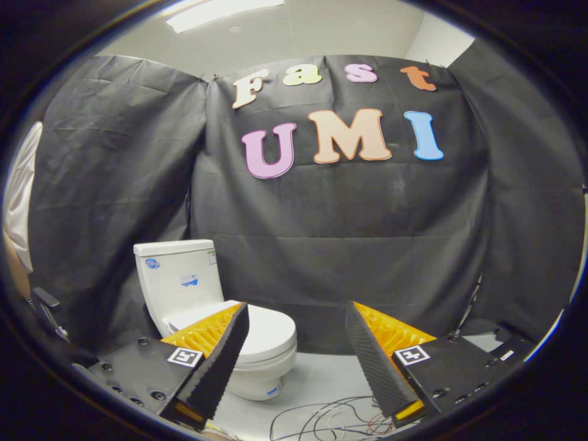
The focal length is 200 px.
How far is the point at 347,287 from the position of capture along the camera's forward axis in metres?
0.83

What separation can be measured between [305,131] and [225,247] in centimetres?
77.9

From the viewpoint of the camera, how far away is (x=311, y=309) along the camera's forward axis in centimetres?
87.6

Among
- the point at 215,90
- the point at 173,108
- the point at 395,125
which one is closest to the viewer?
the point at 395,125

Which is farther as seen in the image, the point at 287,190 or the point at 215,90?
the point at 215,90

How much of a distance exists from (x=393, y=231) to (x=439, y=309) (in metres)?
0.52

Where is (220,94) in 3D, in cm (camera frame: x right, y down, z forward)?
(-50.3, -97.0, 102.0)

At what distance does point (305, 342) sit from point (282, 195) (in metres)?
0.89

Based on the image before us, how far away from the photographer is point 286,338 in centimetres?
46.4

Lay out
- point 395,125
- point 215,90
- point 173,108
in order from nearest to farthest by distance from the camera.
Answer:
point 395,125 < point 173,108 < point 215,90

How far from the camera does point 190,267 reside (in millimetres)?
728

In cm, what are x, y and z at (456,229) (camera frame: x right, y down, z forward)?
(71.9, 3.9, 67.6)

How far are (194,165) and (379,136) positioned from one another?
3.264 feet

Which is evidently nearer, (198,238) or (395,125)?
(395,125)

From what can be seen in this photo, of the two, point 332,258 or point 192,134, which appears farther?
point 192,134

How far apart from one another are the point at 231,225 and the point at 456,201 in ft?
3.59

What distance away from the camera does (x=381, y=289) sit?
2.567ft

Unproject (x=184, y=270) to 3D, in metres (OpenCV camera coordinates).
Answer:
(-0.444, 0.225, 0.702)

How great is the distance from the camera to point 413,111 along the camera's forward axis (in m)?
0.70

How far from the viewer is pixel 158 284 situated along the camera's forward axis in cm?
58.3

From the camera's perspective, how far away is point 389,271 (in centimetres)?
77.6

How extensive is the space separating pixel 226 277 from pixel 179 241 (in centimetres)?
38.4

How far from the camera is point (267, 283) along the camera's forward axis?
940mm
